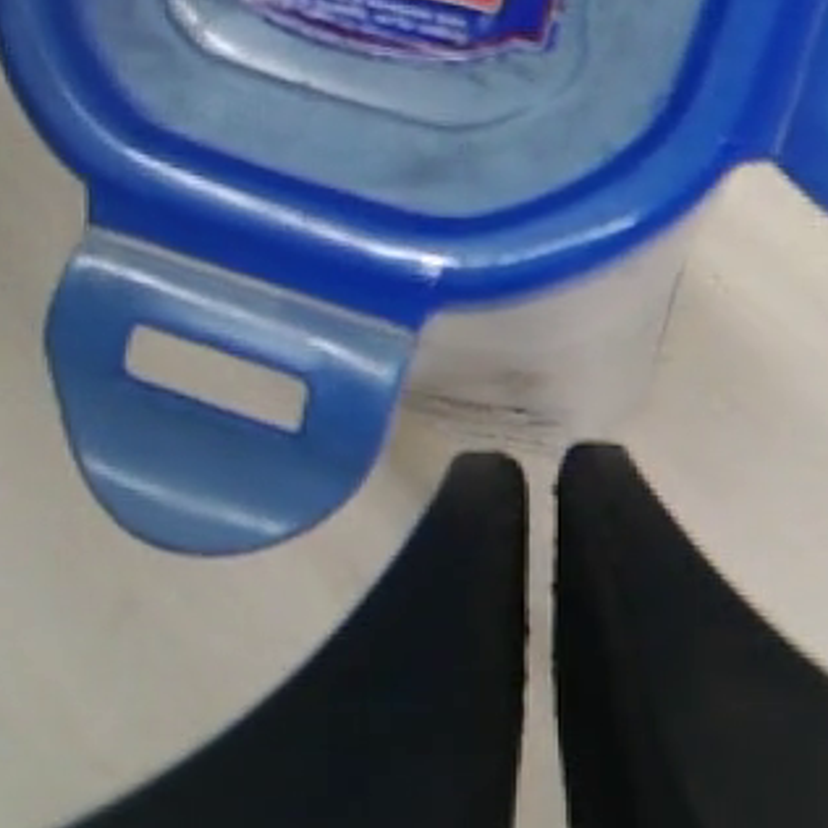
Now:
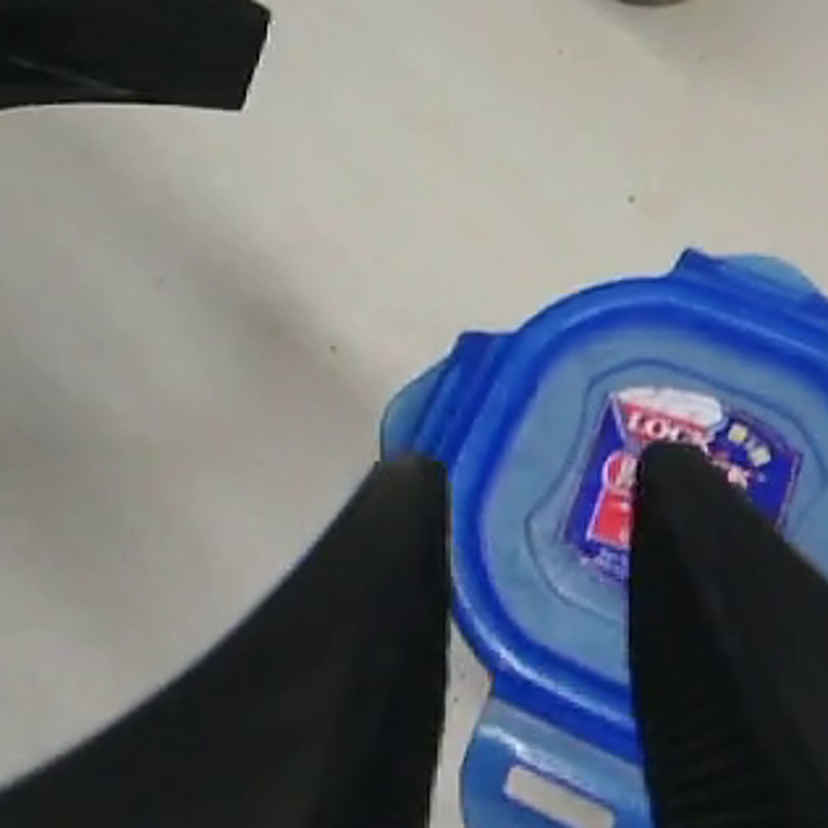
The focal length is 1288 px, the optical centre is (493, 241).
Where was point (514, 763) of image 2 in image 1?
[138, 321]
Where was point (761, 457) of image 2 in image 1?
out of view
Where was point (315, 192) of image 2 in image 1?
out of view
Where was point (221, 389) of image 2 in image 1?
out of view
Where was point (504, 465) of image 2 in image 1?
out of view
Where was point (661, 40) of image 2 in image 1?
out of view
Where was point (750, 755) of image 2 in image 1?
on the gripper
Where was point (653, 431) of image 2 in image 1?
out of view
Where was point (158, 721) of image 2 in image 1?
on the gripper
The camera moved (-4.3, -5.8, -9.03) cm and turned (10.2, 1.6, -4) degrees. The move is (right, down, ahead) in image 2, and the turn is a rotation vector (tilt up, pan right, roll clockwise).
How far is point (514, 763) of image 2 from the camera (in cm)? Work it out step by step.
Match in image 1: (138, 321)
Lens distortion: small
Corrected for the turn = (138, 321) rotated by (-10.2, -1.6, 4) degrees = (76, 530)
Disparity in x = 76 − 514 = -438 px
Pixels from centre = 76 − 493 = -417 px
Depth = (focal length × move right − pixels from centre × move ahead) / disparity = (1288 × (-4.3) − (-417) × (-9.03)) / (-438) = (-5538.4 − 3765.51) / (-438) = -9303.91 / (-438) = 21.2 cm
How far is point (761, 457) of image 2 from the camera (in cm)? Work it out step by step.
Match in image 1: out of view, so can't triangulate
Depth by eye ≈ 22.9 cm
